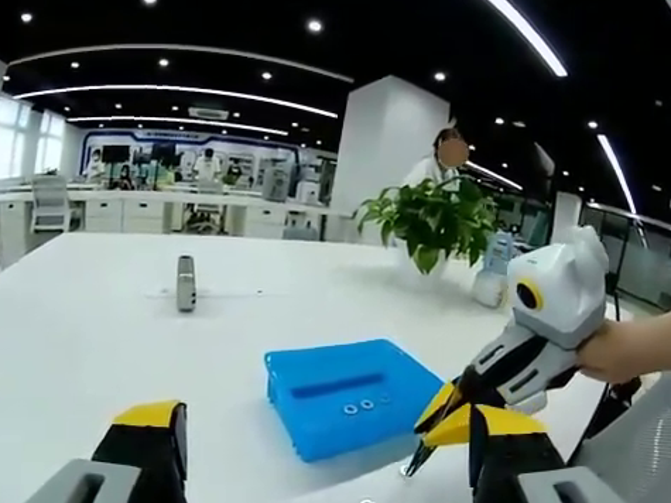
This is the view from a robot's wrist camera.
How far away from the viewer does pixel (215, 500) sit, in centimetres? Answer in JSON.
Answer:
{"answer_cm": 15.5}
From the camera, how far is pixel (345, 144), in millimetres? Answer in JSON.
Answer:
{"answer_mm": 3563}
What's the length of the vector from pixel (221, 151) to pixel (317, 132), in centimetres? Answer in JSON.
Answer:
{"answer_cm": 171.6}
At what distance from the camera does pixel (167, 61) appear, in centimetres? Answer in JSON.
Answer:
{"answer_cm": 298.7}
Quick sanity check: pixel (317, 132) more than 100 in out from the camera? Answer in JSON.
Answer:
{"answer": true}
